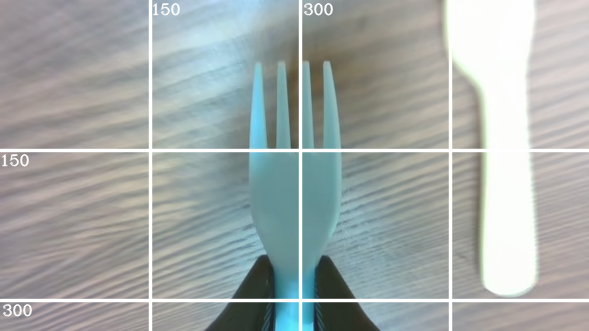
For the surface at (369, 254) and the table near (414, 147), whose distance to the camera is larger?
The surface at (369, 254)

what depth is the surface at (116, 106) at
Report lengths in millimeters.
109mm

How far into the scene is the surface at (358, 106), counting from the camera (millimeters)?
111mm

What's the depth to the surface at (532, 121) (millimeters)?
115mm

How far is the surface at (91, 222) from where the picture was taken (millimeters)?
128mm

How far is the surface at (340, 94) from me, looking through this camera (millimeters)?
109mm

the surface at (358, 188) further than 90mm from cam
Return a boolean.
True

